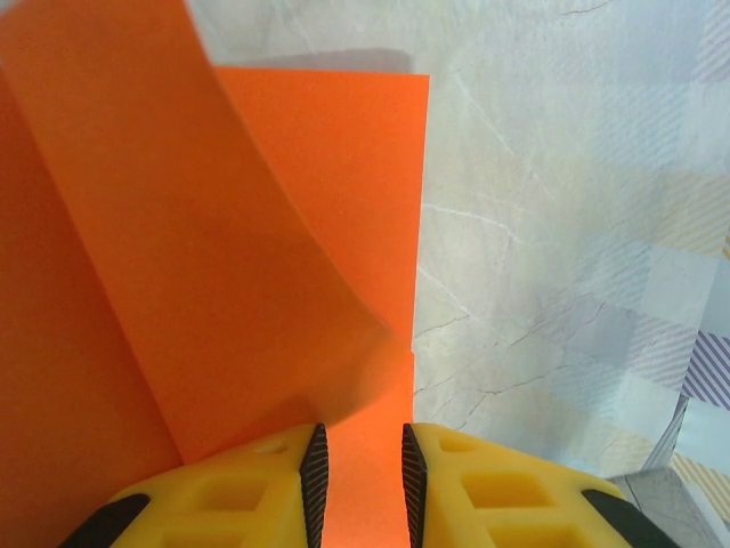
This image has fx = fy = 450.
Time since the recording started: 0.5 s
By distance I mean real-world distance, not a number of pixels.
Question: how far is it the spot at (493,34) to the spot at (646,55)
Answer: The 3D distance between the spot at (493,34) and the spot at (646,55) comes to 104mm.

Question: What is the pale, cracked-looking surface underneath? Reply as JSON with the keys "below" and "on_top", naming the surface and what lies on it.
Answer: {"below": "pale marble-patterned surface", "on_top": "orange sheets"}

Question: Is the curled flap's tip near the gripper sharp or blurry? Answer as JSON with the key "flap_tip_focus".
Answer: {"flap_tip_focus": "blurry"}

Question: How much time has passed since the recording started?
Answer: 0.5 s have passed since the recording started.

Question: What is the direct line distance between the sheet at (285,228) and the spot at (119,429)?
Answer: The straight-line distance between the sheet at (285,228) and the spot at (119,429) is 39mm.

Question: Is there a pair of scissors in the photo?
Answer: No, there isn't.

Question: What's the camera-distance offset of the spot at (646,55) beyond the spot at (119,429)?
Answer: The distance from the camera to the spot at (646,55) exceeds that to the spot at (119,429) by 100mm.

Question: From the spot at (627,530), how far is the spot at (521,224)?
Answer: A straight line from the spot at (627,530) to the spot at (521,224) would be 92mm long.

